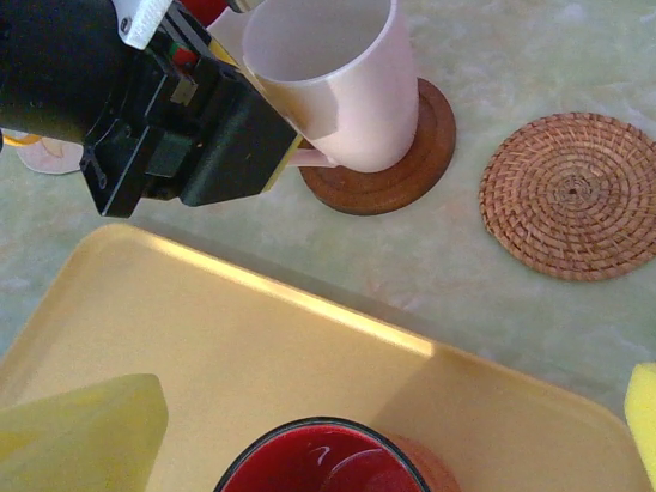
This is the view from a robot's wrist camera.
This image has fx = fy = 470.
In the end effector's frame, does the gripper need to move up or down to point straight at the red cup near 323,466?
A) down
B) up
A
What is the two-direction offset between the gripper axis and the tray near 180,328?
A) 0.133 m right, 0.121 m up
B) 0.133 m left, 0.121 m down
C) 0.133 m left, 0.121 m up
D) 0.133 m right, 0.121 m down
B
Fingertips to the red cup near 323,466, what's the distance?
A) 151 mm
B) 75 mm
A
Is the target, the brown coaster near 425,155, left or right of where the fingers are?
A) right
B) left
A
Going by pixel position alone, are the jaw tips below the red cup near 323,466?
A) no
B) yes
A
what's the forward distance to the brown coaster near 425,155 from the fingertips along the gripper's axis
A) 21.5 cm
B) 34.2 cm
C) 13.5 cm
A
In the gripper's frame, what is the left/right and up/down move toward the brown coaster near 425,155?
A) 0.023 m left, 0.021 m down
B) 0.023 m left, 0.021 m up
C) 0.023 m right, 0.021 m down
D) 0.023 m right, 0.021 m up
C
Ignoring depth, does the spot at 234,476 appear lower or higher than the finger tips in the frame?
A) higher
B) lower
B
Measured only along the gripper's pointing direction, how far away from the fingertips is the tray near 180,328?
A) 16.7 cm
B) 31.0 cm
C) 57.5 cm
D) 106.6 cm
A
